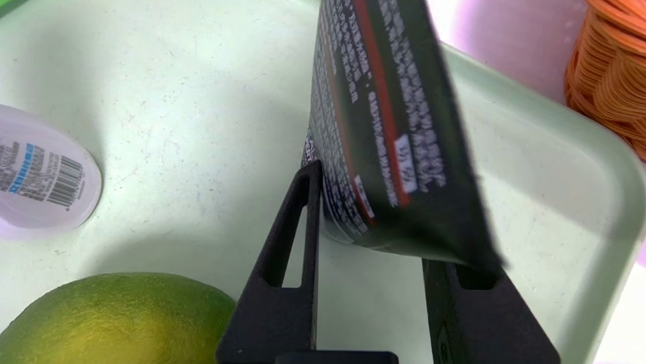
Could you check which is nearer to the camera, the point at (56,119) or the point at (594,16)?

point at (594,16)

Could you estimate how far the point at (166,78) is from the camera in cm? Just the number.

18.6

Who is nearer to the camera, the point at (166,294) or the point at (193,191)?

point at (166,294)

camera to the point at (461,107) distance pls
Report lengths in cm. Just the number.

17.4

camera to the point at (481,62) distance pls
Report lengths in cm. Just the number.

17.2

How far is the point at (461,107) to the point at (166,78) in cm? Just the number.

14.7

